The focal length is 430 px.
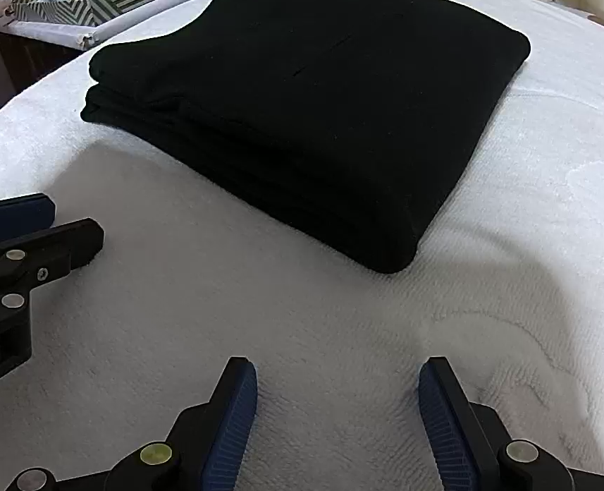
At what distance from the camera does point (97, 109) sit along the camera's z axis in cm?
22.4

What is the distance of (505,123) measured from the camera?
205mm

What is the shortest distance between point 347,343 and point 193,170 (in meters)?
0.11

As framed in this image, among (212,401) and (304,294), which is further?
(304,294)

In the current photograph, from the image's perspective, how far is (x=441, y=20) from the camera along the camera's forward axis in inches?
8.55

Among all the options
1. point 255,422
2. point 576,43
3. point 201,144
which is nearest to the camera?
point 255,422

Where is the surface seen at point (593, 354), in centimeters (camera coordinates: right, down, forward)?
(9.6, 3.6, 11.8)

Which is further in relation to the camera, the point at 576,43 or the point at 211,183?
the point at 576,43

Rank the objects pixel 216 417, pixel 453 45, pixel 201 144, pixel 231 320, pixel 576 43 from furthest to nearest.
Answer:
pixel 576 43 > pixel 453 45 > pixel 201 144 > pixel 231 320 > pixel 216 417

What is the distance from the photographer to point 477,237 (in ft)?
0.51

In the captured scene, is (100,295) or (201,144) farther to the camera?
(201,144)

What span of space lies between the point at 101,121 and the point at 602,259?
25.9cm

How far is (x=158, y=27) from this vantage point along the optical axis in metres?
0.33

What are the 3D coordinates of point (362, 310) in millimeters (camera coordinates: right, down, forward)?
(19, 21, 137)

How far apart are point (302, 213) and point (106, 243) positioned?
0.08m

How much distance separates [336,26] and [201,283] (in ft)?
0.53

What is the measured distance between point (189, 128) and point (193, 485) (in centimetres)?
14.4

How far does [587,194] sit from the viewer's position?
16.8 centimetres

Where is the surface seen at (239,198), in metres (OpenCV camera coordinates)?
(-0.025, -0.019, 0.174)

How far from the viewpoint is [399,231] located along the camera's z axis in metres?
0.13

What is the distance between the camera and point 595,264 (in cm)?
14.2

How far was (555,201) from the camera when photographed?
166 millimetres

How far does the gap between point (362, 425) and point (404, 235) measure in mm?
58
